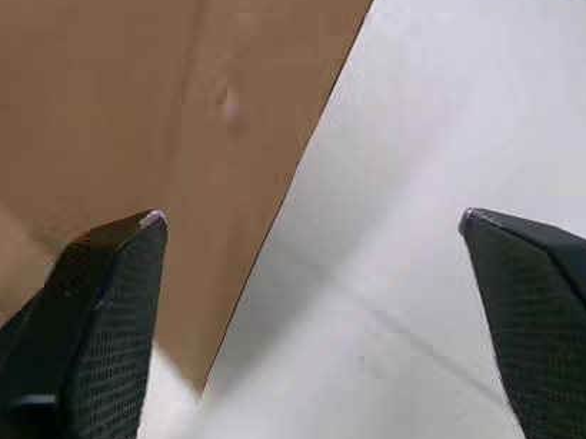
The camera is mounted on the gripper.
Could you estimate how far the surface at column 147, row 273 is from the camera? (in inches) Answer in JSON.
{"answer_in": 3.6}

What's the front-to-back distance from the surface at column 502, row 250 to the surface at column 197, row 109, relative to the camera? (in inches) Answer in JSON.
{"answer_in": 1.6}

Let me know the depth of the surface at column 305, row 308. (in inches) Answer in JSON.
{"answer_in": 9.4}

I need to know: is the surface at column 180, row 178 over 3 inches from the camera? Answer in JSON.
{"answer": true}

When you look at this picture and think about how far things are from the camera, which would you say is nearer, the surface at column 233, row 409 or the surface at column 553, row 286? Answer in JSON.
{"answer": "surface at column 553, row 286"}

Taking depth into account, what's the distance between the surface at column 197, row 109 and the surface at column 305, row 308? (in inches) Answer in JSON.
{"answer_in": 5.0}

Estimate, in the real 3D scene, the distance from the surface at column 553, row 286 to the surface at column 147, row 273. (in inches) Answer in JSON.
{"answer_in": 2.4}

